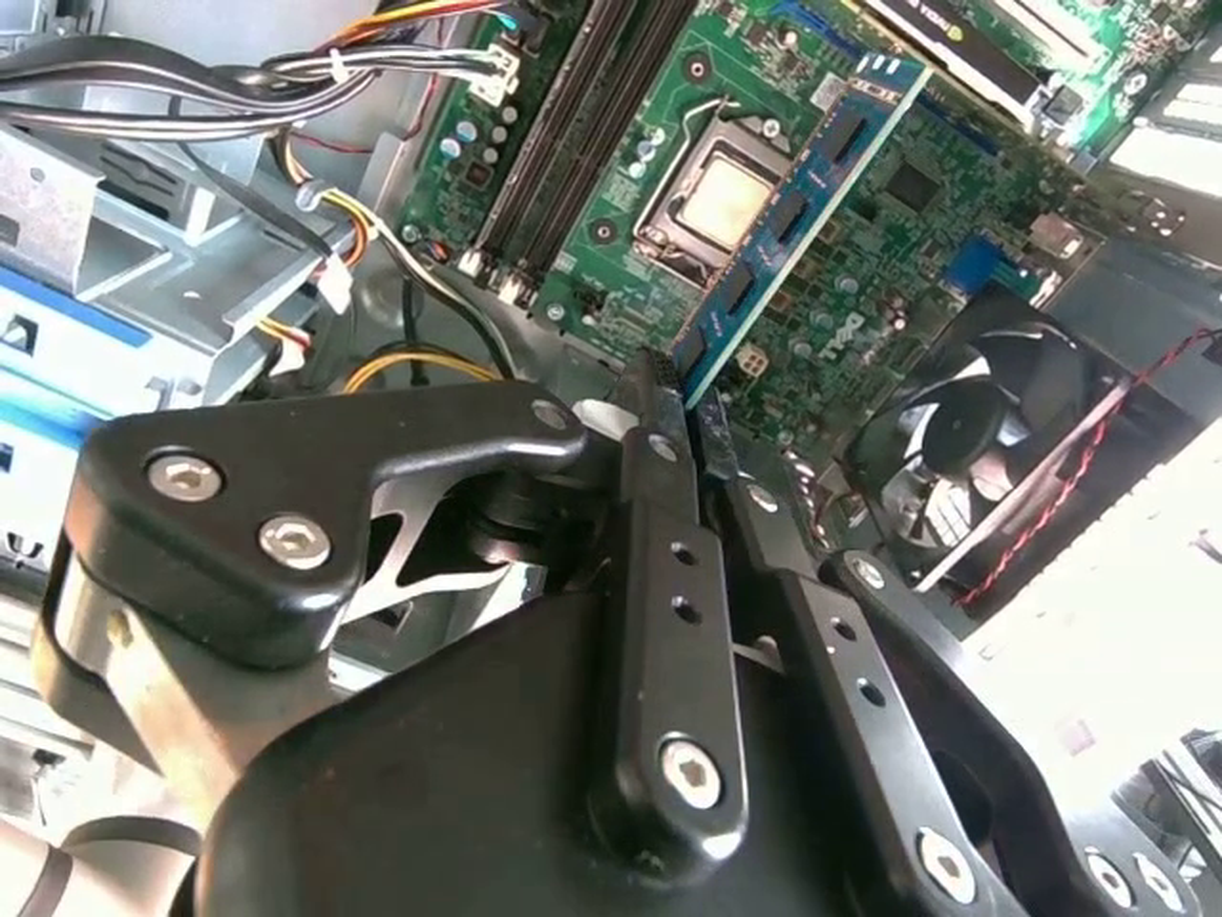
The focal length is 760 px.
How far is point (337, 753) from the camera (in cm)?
6.2
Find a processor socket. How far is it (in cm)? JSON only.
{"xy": [715, 190], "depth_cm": 31.7}
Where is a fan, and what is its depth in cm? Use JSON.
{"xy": [972, 421], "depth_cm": 26.5}
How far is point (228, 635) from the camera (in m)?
0.07
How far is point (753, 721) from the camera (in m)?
0.08
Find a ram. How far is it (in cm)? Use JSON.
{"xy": [804, 190], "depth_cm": 14.9}
